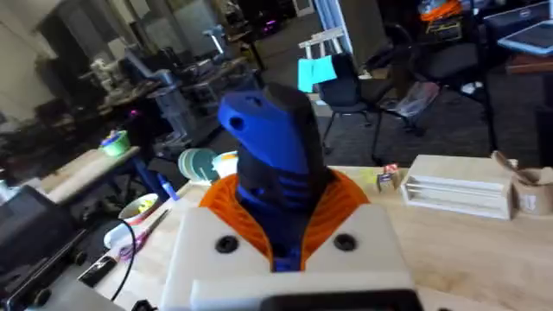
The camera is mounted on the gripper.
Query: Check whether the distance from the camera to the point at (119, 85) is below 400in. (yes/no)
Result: Yes.
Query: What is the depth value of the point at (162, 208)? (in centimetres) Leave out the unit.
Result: 111.2
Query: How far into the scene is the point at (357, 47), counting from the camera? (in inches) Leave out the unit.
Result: 134.2
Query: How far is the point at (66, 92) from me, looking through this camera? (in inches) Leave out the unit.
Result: 196.7
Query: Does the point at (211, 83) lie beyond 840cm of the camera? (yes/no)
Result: No.
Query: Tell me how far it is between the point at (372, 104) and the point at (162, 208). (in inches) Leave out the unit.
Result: 67.8
